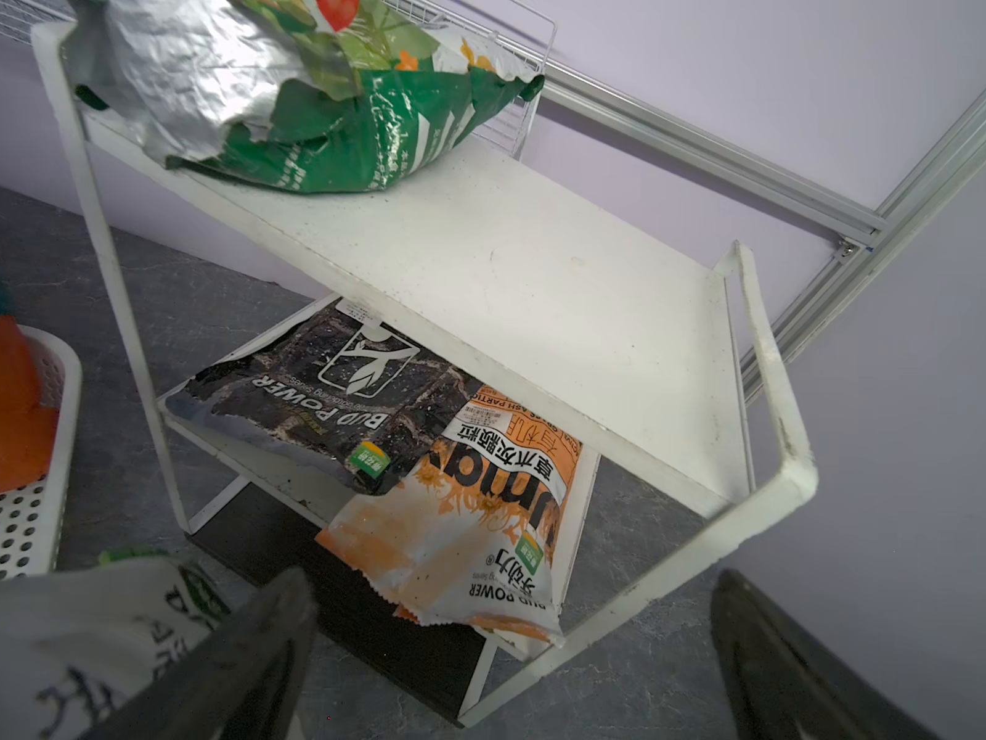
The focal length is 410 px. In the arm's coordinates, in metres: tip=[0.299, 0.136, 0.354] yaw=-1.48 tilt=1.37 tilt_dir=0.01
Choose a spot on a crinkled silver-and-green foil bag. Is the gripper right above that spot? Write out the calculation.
Crinkled silver-and-green foil bag: at (201, 77)
Going straight down, the gripper lands at: (509, 596)
Gap right in the image ~ -0.118 m
Gap up in the image ~ 0.109 m
Image right, in the arm's axes = (cos(yaw), sin(yaw)) = (cos(-1.48), sin(-1.48)) = (0.091, -0.996)
Image up, in the arm's axes = (-sin(yaw), cos(yaw)) = (0.996, 0.091)
Move = gap right * image right + gap up * image up = -0.118 * (0.091, -0.996) + 0.109 * (0.996, 0.091) = (0.098, 0.127) m
New position = tip + move = (0.299, 0.136) + (0.098, 0.127) = (0.397, 0.263) m
Length of the move = sqrt(0.098**2 + 0.127**2) = 0.160 m
Lined up (within 0.02 m)? 0.160 >= 0.02, so no
